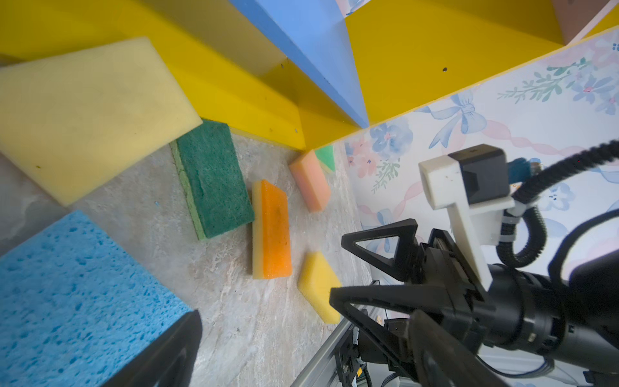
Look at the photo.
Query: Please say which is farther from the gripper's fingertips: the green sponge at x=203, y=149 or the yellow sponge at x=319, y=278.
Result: The yellow sponge
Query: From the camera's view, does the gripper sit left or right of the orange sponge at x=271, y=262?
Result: Right
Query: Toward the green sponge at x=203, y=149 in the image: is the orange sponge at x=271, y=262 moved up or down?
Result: Up
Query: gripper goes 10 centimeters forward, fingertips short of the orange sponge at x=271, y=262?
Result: Yes
